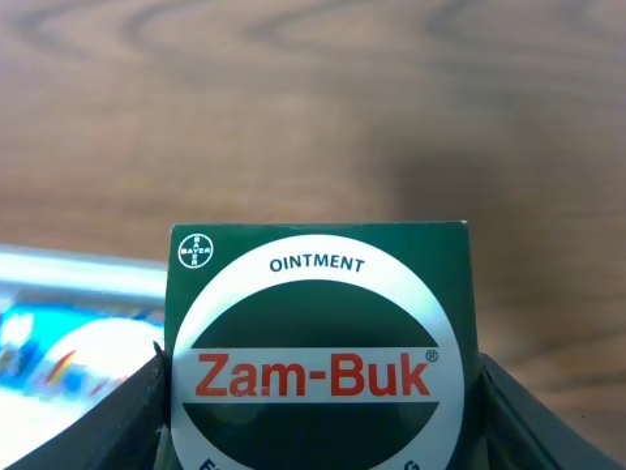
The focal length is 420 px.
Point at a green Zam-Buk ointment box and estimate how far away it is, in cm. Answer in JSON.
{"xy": [321, 319], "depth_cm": 8.1}
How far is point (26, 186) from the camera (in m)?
0.306
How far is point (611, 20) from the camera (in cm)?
30.6
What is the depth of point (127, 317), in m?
0.247
